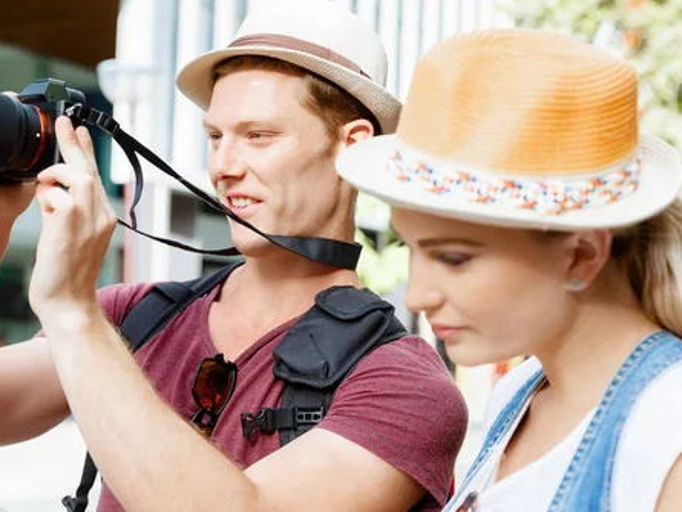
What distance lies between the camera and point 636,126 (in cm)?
149

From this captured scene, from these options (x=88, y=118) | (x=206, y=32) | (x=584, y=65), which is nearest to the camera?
(x=584, y=65)

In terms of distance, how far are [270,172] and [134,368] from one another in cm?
55

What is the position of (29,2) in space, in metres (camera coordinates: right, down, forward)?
(-4.30, -3.51, 16.71)

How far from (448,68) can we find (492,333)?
1.08ft

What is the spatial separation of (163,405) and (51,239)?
0.27 meters

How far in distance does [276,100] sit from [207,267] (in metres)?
16.8

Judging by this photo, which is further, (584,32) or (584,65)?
(584,32)

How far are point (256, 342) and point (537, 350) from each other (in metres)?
0.61

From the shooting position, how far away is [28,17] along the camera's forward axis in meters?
17.5

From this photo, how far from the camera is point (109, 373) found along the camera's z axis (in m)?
1.57

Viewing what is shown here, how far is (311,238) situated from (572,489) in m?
0.81

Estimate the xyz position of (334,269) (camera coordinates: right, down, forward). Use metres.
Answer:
(-0.01, 0.02, 2.14)

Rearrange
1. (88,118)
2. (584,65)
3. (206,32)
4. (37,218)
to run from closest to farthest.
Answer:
1. (584,65)
2. (88,118)
3. (37,218)
4. (206,32)

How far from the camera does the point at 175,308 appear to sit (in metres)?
2.16

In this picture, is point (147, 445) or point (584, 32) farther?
point (584, 32)

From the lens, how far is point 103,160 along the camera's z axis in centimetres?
1561

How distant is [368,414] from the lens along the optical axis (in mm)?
1753

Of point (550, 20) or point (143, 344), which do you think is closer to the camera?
point (143, 344)

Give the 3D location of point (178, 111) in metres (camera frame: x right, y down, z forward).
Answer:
(-2.32, -2.06, 17.29)

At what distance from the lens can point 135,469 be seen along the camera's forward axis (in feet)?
4.98

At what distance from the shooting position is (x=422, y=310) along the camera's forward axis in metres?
1.52

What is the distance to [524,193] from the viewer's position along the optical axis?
1.41 metres
